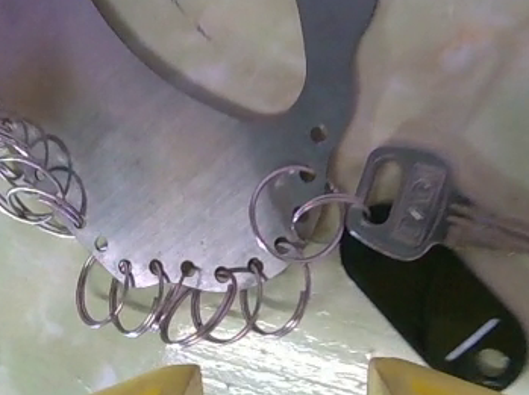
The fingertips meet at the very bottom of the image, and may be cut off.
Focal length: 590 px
Is the silver key at (410, 202) left or right of the gripper, and by how much? A rough figure will do.
3 cm to the right
Compute the distance along the gripper's forward axis from the finger tips to the silver key at (410, 202). A rough figure will do.
about 5 cm
